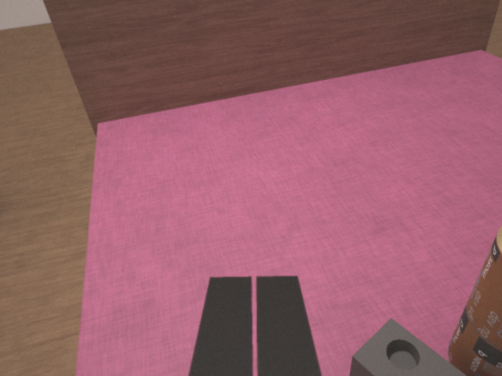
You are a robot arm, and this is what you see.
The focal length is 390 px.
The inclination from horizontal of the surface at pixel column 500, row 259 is 90 degrees.
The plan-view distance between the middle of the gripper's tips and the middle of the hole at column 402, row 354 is 117 millimetres.
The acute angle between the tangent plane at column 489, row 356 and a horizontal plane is 90 degrees.
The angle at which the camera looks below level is 38 degrees.
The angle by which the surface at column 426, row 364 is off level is 0 degrees.
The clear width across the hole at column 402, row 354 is 22 millimetres.
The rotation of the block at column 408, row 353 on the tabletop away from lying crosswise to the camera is 51 degrees.
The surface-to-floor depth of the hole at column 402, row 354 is 12 millimetres.
